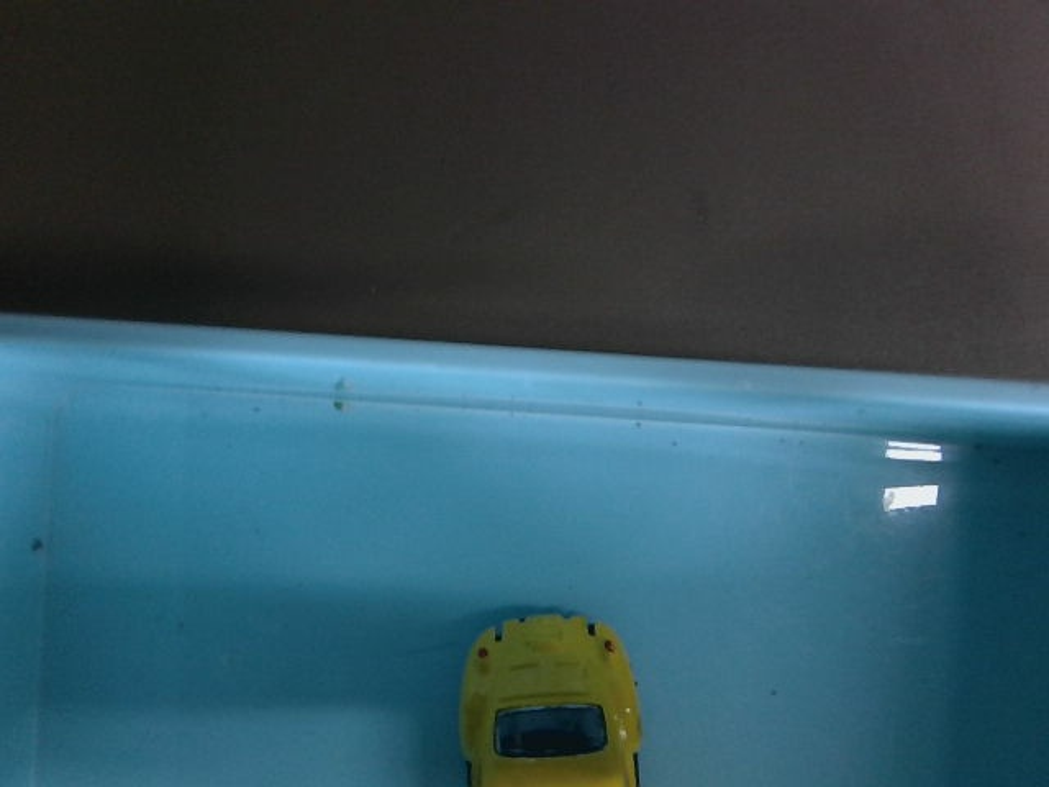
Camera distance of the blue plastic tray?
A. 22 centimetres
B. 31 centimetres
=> A
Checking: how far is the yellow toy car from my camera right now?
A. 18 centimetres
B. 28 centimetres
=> A
